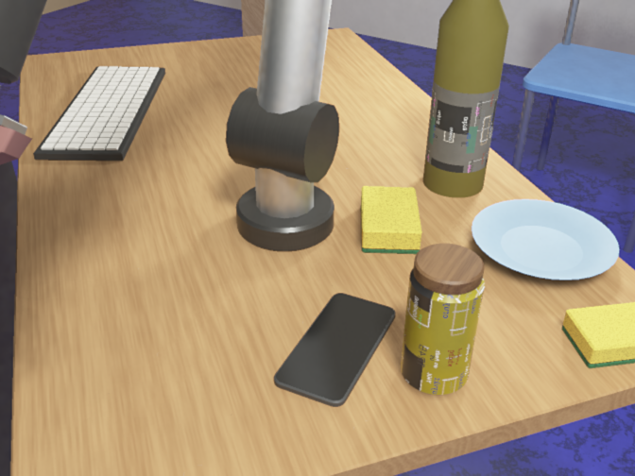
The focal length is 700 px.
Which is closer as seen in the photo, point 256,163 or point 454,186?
point 256,163

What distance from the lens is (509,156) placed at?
8.553 feet

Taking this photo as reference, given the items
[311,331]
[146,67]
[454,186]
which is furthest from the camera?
[146,67]

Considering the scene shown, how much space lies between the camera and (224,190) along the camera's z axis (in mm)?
993

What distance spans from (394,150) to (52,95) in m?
0.62

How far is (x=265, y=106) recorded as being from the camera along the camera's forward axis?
806mm

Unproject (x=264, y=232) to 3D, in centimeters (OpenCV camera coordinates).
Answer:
(-6.4, -0.6, 85.4)

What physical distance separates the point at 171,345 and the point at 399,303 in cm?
25.1

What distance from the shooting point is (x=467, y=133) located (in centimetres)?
92.6

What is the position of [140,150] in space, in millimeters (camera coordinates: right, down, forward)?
(-272, -134, 1091)

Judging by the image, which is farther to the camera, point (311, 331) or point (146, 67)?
point (146, 67)

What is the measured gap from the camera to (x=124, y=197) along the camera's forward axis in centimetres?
97.3

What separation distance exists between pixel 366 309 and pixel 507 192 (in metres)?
0.35

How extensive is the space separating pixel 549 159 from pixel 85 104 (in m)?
1.88

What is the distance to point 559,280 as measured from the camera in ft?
2.71

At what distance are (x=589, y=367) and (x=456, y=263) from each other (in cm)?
20.5

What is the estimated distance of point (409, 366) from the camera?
0.67 m

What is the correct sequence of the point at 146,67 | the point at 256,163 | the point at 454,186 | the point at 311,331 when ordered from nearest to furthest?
the point at 311,331
the point at 256,163
the point at 454,186
the point at 146,67

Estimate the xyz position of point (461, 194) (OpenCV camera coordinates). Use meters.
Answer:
(0.202, -0.062, 0.978)

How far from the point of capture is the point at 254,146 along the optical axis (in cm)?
81.3

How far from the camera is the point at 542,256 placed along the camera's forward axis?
0.86m

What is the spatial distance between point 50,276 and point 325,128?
1.185ft
